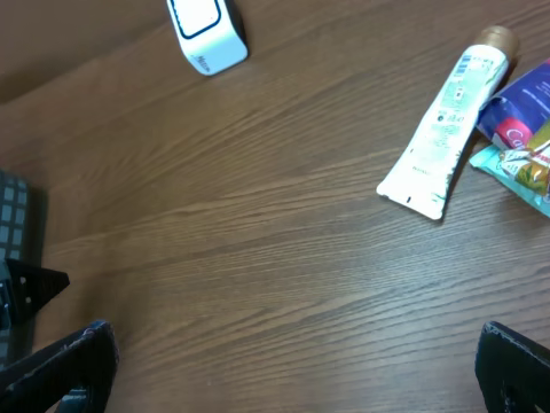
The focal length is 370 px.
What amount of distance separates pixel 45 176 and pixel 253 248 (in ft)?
1.660

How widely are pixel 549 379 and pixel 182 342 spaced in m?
0.501

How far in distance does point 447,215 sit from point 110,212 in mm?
521

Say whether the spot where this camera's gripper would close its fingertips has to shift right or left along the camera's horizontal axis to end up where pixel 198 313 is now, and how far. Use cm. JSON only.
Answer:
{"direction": "left", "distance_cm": 10.7}

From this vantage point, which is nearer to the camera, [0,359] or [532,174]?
[532,174]

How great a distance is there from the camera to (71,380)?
0.079 metres

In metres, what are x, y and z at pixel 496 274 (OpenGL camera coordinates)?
(0.223, -0.068, -0.360)

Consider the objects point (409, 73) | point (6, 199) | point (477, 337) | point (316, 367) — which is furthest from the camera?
point (6, 199)

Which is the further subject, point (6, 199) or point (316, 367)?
point (6, 199)

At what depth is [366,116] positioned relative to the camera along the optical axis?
466 millimetres

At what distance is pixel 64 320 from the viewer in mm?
625

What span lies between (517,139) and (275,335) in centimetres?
33.3

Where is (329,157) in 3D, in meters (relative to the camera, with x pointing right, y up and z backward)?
(0.071, 0.063, -0.475)

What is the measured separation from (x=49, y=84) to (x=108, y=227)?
16.33 inches

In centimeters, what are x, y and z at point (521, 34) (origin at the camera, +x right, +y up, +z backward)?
(28.0, 19.4, -40.2)

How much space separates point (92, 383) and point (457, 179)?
0.401 metres

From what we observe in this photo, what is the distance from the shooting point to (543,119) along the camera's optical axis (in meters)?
0.313

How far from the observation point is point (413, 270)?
1.301ft

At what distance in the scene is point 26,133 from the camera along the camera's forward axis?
2.679 feet

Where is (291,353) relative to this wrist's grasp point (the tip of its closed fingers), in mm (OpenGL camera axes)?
(15, -139, -342)

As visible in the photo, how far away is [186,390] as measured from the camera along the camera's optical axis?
0.489 metres

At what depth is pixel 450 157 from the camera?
14.59 inches

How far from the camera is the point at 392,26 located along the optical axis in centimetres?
47.9

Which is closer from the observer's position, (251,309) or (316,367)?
(316,367)

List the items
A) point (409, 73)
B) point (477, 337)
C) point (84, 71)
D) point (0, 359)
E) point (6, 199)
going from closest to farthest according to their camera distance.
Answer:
point (477, 337) < point (409, 73) < point (0, 359) < point (6, 199) < point (84, 71)

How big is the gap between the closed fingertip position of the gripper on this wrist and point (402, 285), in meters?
0.336

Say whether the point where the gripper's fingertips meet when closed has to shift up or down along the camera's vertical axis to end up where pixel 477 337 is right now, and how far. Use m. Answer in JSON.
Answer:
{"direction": "down", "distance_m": 0.095}
